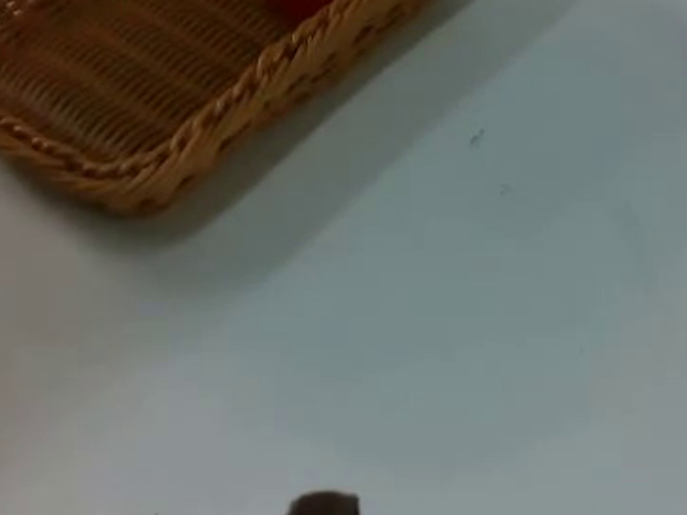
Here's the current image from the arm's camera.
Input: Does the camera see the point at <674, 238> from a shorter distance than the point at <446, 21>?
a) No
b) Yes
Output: b
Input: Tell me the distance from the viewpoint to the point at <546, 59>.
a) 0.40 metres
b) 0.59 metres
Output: b
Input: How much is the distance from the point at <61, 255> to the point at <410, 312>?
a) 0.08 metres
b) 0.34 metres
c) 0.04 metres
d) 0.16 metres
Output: d
